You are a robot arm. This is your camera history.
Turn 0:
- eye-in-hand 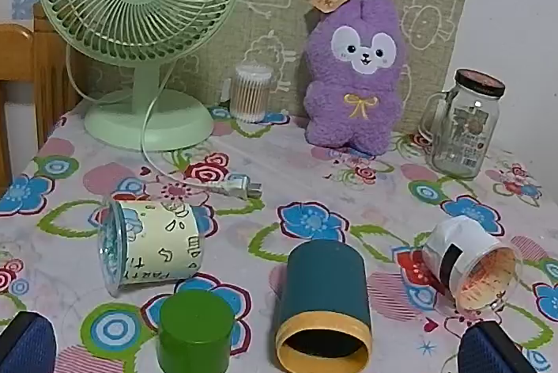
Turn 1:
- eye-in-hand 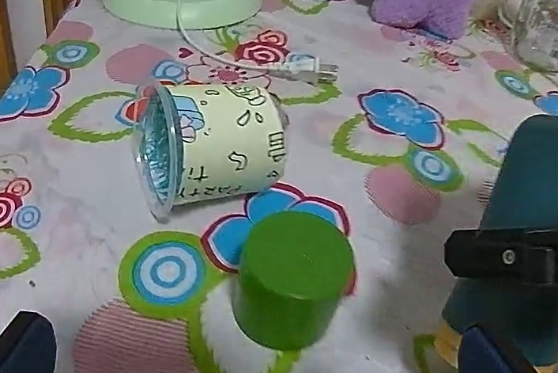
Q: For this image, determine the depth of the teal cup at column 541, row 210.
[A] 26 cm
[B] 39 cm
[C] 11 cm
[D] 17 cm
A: D
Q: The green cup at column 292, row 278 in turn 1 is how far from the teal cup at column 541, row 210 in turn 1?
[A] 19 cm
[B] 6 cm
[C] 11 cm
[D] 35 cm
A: C
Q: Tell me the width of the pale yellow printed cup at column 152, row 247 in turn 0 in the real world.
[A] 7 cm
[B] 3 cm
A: A
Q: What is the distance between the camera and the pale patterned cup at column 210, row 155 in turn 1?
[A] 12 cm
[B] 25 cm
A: B
